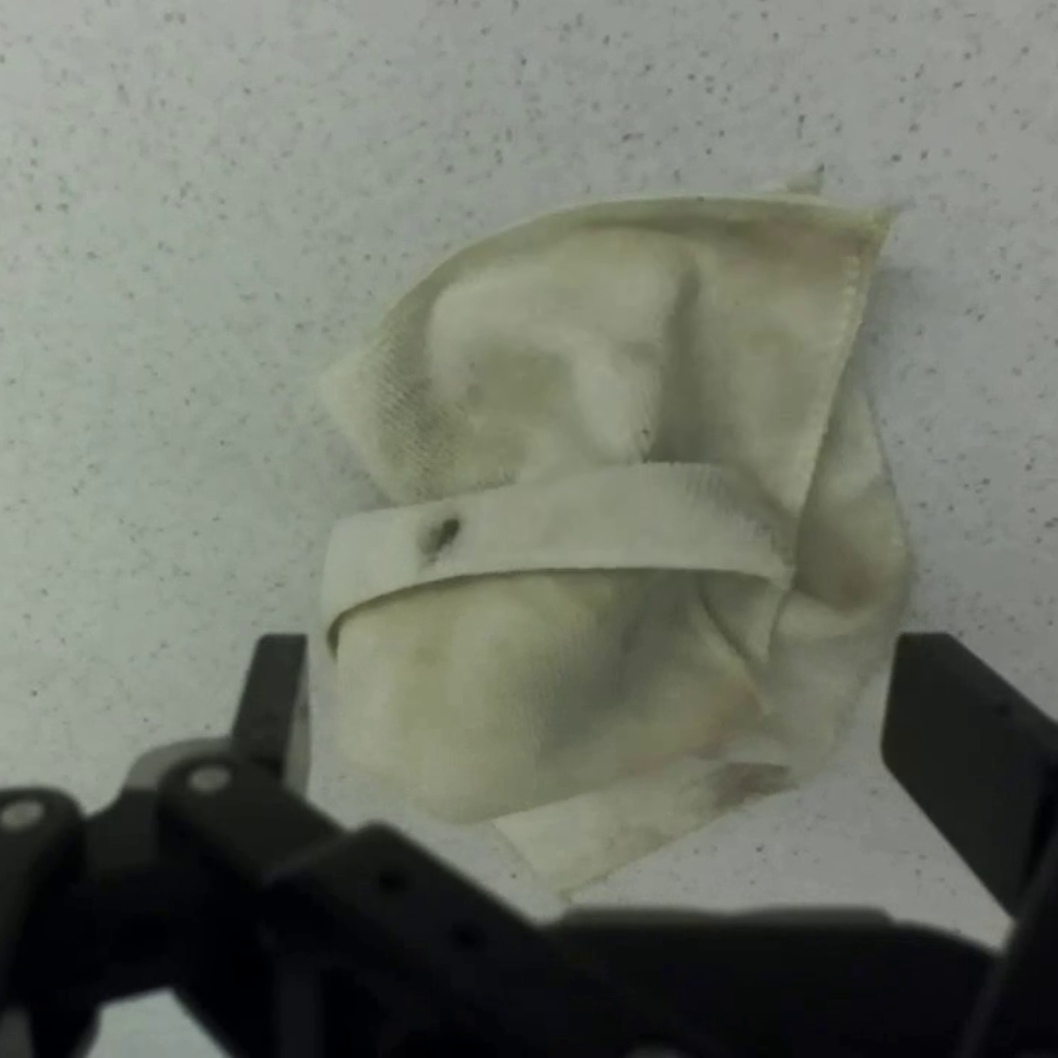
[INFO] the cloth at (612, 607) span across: 6.3 inches
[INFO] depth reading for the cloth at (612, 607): 10.5 inches
